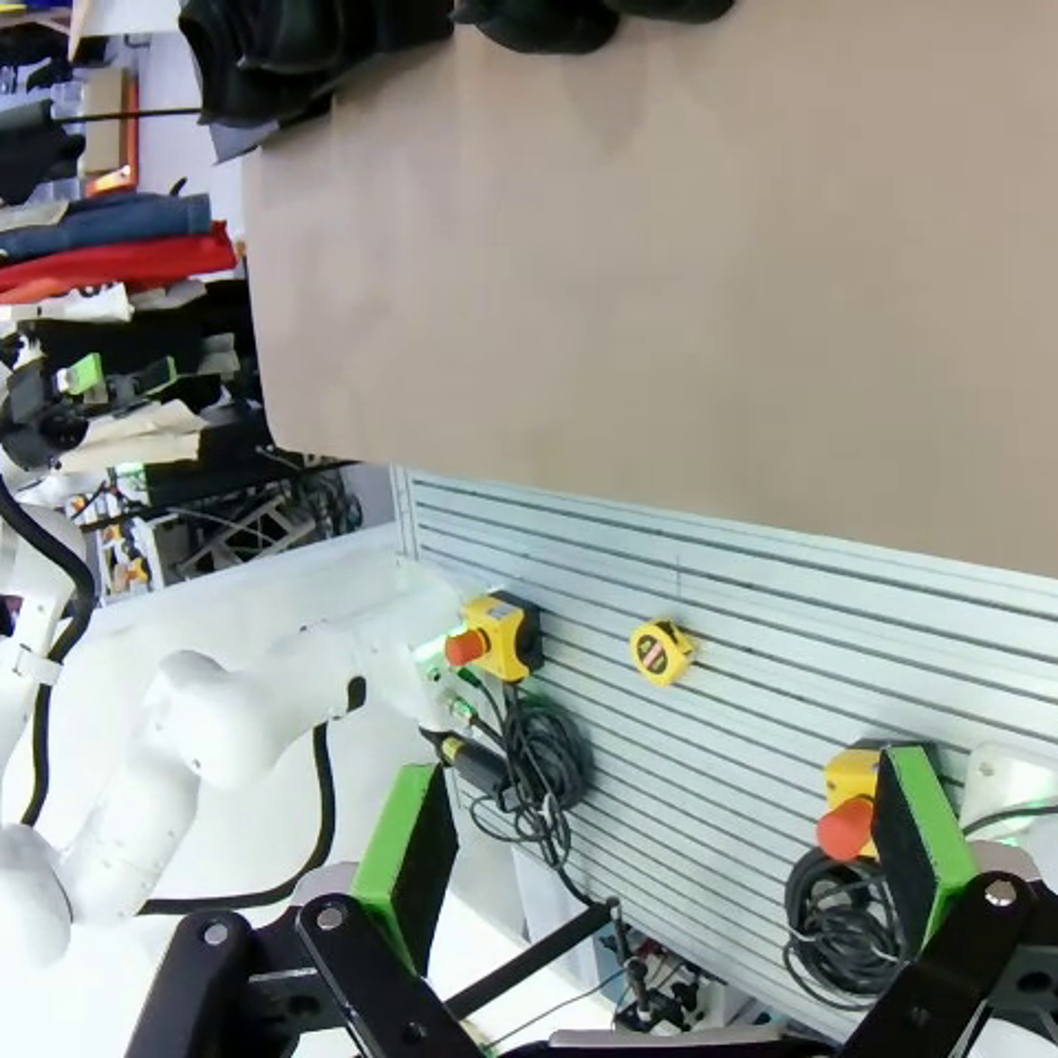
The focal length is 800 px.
Input: A curtain is raised over the photo from its bottom edge. Which of the yellow tape measure or the black shoe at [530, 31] gets covered first?
Output: the yellow tape measure
Input: If a point cloud filter discards everything nearer than a cutoff distance, which of the yellow tape measure or the black shoe could survive while the other is cut?
Output: the yellow tape measure
Input: Making a collage where they overlap and the real depth order is kept, which of the yellow tape measure or the black shoe goes behind?
Output: the yellow tape measure
Input: If the photo is trimmed a little at a time from the top, which of the yellow tape measure or the black shoe gets cut off first?
Output: the black shoe
